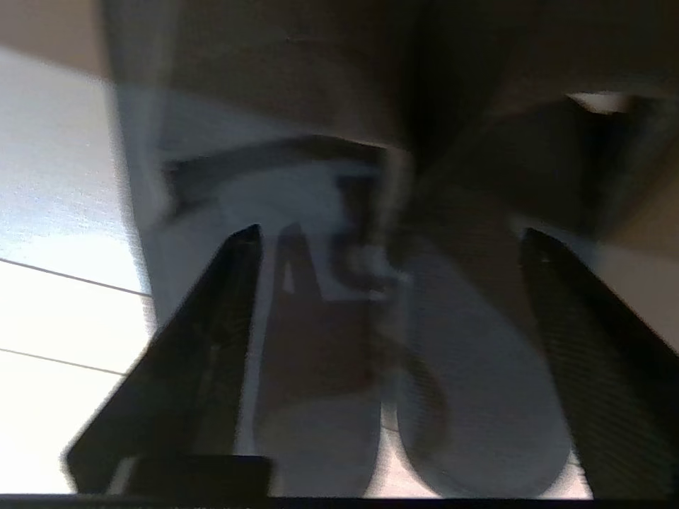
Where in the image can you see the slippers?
(413, 367)

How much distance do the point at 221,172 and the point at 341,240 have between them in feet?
0.151

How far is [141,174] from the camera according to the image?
0.157 m

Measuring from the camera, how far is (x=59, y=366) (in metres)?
0.225

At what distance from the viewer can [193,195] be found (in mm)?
155

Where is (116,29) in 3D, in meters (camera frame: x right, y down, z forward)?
(-0.074, -0.075, 0.154)

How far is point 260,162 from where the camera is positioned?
0.153 m

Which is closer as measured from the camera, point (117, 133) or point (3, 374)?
point (117, 133)

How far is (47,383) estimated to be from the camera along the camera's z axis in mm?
224

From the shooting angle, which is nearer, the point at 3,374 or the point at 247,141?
the point at 247,141

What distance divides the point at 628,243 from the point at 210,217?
162 mm

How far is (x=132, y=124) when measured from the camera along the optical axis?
156 mm

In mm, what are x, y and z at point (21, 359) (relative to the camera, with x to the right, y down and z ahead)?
(-152, 50, 222)

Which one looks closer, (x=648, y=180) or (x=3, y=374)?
(x=648, y=180)

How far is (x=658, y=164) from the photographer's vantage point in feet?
0.553

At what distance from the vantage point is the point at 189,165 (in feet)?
0.500

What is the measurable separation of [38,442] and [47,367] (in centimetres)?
3.6
